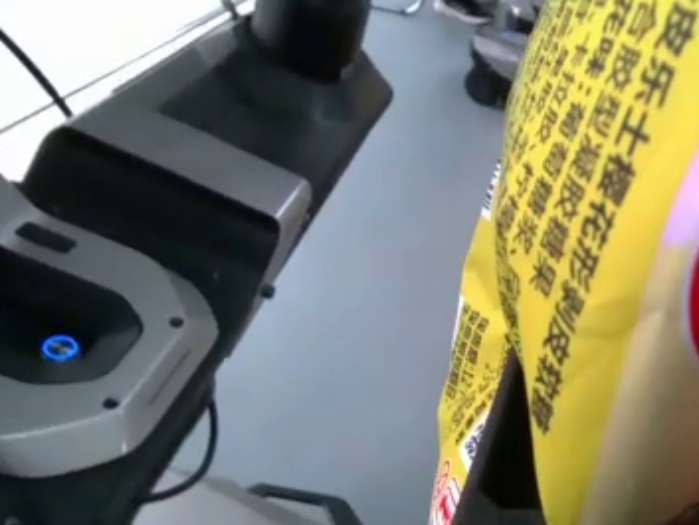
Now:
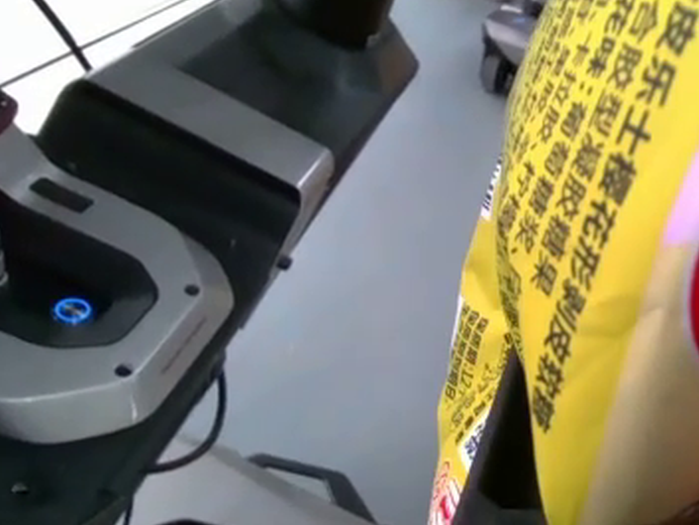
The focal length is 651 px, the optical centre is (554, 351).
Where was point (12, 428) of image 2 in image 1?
[3, 464]
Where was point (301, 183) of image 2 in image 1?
[280, 214]
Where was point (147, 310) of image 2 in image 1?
[132, 343]
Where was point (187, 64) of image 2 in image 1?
[165, 106]
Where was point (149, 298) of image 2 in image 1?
[134, 332]
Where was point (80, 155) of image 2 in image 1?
[63, 198]
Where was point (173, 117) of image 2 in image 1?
[152, 157]
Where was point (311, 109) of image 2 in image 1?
[289, 142]
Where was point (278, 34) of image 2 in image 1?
[253, 72]
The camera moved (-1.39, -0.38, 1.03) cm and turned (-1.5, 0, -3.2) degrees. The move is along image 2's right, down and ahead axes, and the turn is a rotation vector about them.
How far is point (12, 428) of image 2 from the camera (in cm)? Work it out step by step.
In image 1: (3, 464)
Lens distortion: small
Without the rotation = (3, 464) rotated by (1.5, 0, 3.2) degrees = (0, 416)
Shift in x = 0 − 12 = -12 px
Pixels from centre = 0 − 554 = -554 px
Depth = (focal length × move right − pixels from centre × move ahead) / shift = (651 × (-1.39) − (-554) × 1.03) / (-12) = (-904.89 − (-570.62)) / (-12) = -334.27 / (-12) = 27.9 cm
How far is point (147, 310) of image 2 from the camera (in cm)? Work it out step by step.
In image 1: (132, 343)
Lens distortion: small
Without the rotation = (132, 343) rotated by (1.5, 0, 3.2) degrees = (133, 302)
Shift in x = 133 − 147 = -14 px
Pixels from centre = 133 − 554 = -421 px
Depth = (focal length × move right − pixels from centre × move ahead) / shift = (651 × (-1.39) − (-421) × 1.03) / (-14) = (-904.89 − (-433.63)) / (-14) = -471.26 / (-14) = 33.7 cm
